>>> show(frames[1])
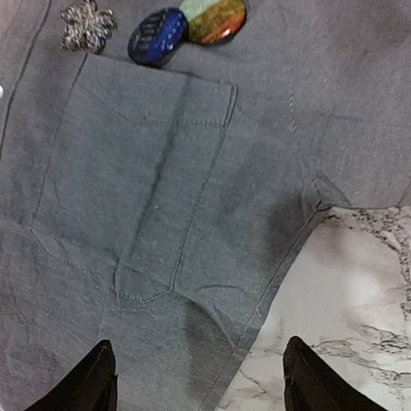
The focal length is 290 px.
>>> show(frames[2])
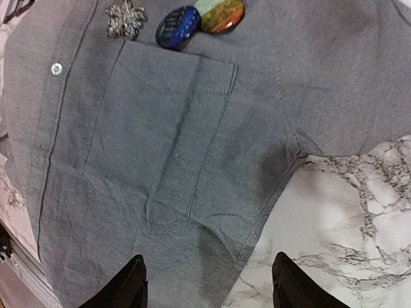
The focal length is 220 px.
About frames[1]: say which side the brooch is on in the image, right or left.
Left.
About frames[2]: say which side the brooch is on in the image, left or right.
Left.
